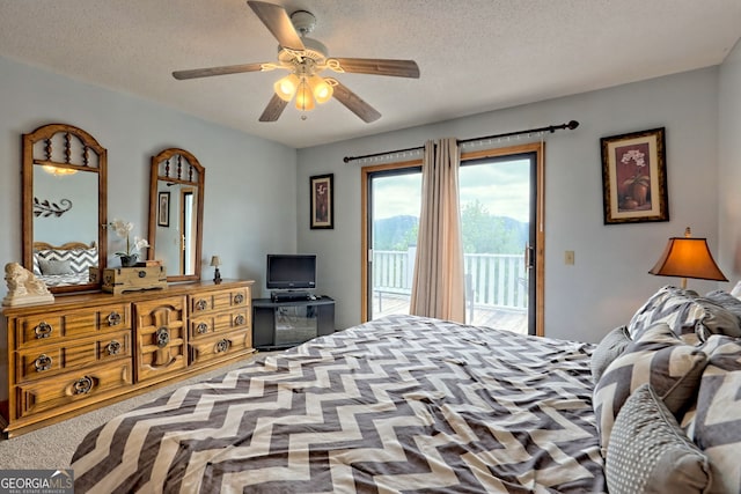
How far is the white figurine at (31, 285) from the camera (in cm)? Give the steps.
Endpoints: (3, 299), (54, 299)
Actual span: about 33.0 cm
Span in pixels = 54 - 3 = 51 px
Focal length: about 350 px
Distance = focal length * actual span / span in pixels = 350 * 33.0 / 51 = 226.5 cm
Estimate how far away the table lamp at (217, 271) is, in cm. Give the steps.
Endpoints: (214, 255), (217, 284)
Actual span: about 30.2 cm
Span in pixels = sqrt((217 - 214)^2 + (284 - 255)^2) = 29 px
Distance = focal length * actual span / span in pixels = 350 * 30.2 / 29 = 364.5 cm
